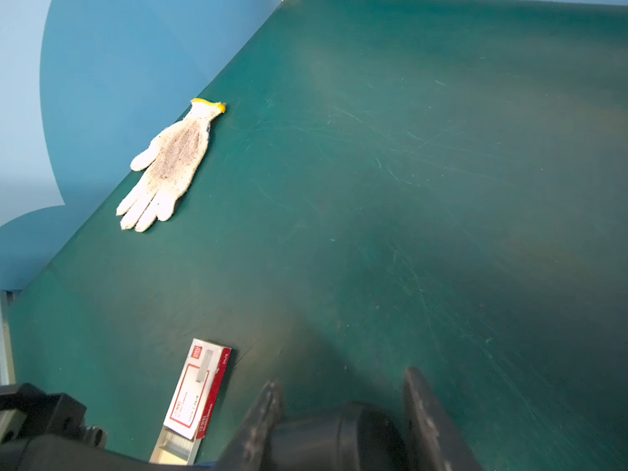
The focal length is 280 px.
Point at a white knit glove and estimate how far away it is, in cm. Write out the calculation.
Pixel: (173, 154)
Opposite edges: (135, 227), (196, 98)
Apparent size = √((196 - 135)² + (227 - 98)²) = 143 px
Physical size ≈ 21.9 cm
Depth = focal length × physical size / apparent size = 280 × 21.9 / 143 = 42.9 cm
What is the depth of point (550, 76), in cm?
26.9
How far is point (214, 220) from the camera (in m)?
0.353
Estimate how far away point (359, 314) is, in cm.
23.8
